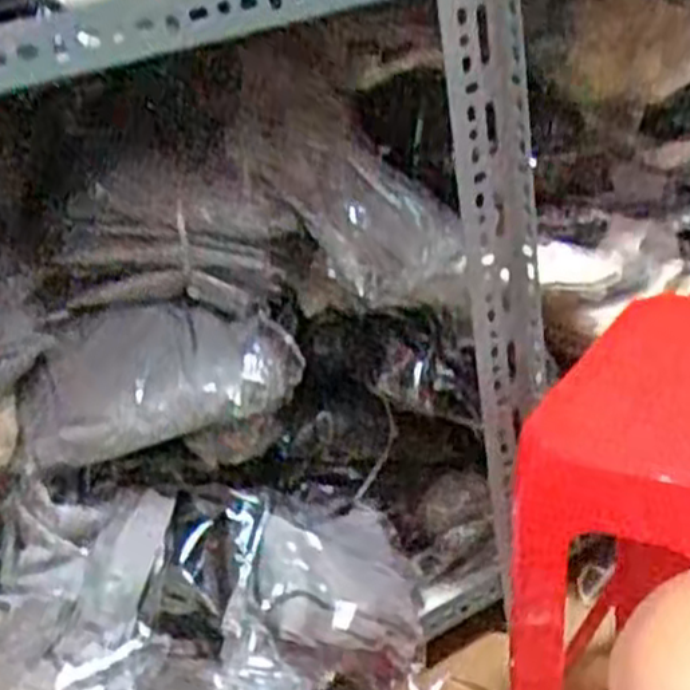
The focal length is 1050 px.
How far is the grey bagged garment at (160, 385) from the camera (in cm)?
90.0
